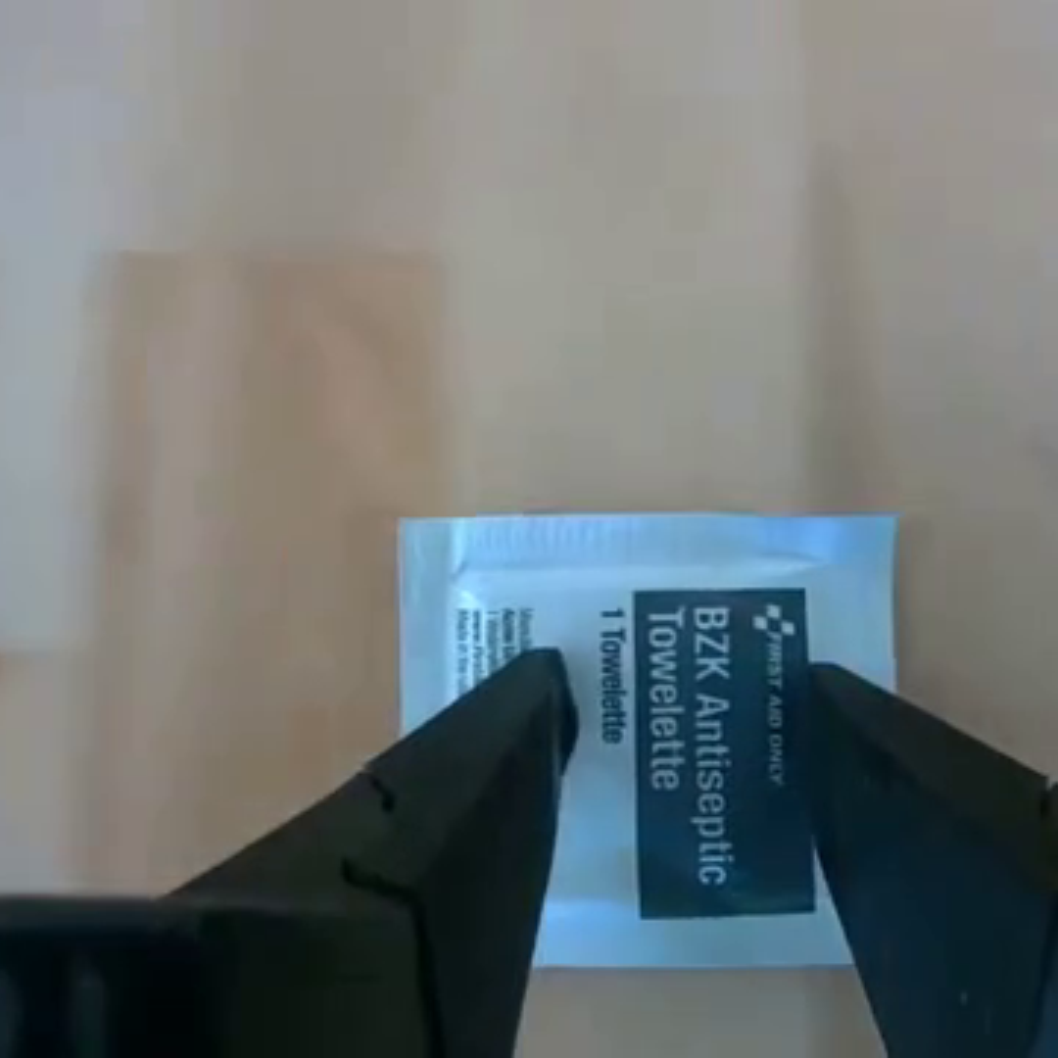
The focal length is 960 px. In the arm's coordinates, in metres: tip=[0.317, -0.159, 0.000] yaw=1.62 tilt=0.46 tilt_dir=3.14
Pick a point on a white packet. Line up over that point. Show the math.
White packet: at (683, 603)
Spot straight below the gripper: (666, 703)
Gap right in the image ~ 0.001 m
Gap up in the image ~ 0.011 m
Image right, in the arm's axes = (cos(yaw), sin(yaw)) = (cos(1.62), sin(1.62)) = (-0.049, 0.999)
Image up, in the arm's axes = (-sin(yaw), cos(yaw)) = (-0.999, -0.049)
Move = gap right * image right + gap up * image up = 0.001 * (-0.049, 0.999) + 0.011 * (-0.999, -0.049) = (-0.011, 0.000) m
New position = tip + move = (0.317, -0.159) + (-0.011, 0.000) = (0.306, -0.159) m
Distance to move = sqrt((-0.011)**2 + 0.000**2) = 0.011 m
Already lined up (within 0.02 m)? 0.011 < 0.02, so yes
